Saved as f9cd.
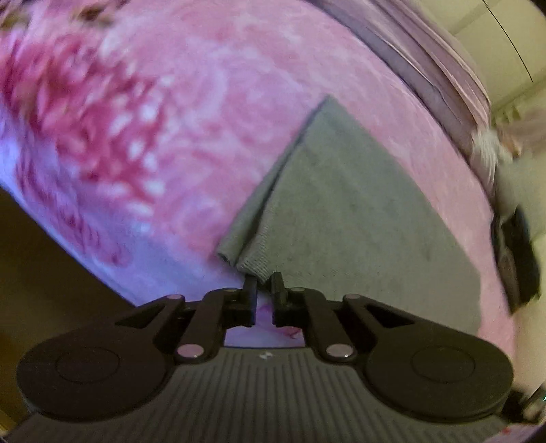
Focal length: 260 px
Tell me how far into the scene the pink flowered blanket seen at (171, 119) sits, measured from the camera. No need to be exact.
The pink flowered blanket seen at (171, 119) sits about 18 centimeters away.
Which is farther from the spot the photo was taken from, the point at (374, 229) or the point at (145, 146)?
That's the point at (374, 229).
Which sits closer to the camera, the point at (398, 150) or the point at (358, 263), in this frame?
That would be the point at (358, 263).
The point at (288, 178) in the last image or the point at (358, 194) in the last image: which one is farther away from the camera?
The point at (358, 194) in the last image is the more distant one.
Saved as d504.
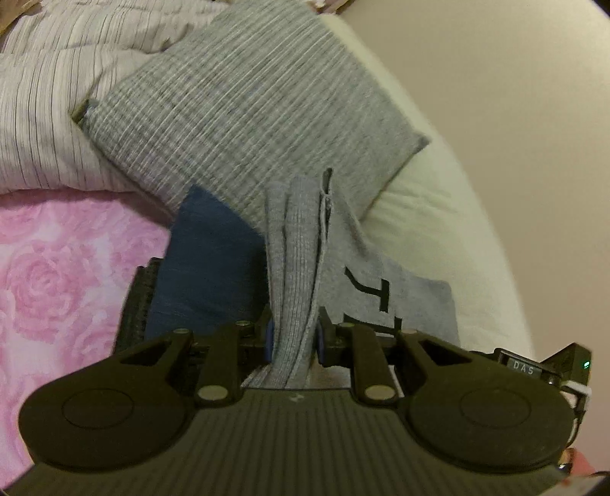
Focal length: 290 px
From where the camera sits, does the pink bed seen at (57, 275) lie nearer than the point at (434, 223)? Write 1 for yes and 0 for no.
1
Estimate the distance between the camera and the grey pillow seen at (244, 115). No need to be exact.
It's 29 centimeters away.
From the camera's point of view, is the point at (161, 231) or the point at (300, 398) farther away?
The point at (161, 231) is further away.
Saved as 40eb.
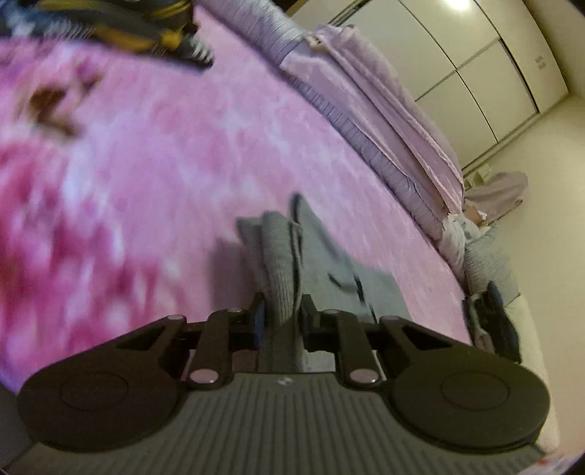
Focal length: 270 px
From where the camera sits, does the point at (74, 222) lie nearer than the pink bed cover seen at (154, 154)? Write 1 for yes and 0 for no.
1
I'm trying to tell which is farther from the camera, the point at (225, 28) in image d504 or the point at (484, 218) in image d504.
Looks like the point at (484, 218) in image d504.
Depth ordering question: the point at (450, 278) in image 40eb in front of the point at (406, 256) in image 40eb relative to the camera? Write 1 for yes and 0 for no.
0
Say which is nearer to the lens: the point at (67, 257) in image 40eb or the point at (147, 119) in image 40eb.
Going with the point at (67, 257) in image 40eb.
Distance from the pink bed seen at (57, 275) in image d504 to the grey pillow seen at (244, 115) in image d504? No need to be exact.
Roughly 28 centimeters in a straight line.
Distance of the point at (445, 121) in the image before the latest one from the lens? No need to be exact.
Its depth is about 50 centimeters.
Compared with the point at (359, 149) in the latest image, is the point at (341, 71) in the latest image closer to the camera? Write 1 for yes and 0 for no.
1
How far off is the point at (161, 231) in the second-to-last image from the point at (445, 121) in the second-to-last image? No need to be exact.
Approximately 58 centimeters.
